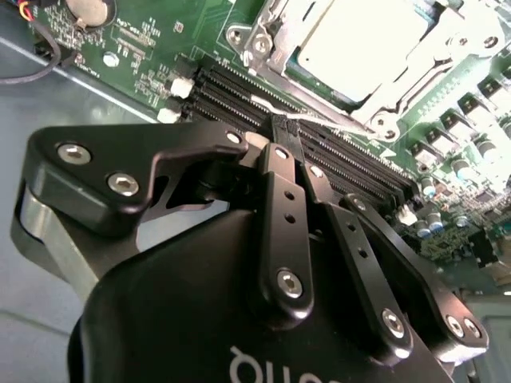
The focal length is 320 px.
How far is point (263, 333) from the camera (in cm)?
6.4
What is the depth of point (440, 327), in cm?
8.7
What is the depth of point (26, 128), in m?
0.141
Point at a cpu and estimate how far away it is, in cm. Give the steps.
Location: (363, 36)
Edge pixels: (326, 13), (403, 67)
Size in pixels = √((403 - 326)² + (67 - 13)²) = 94 px
Physical size ≈ 4.2 cm
Distance = focal length · physical size / size in pixels = 320 · 4.2 / 94 = 14.3 cm
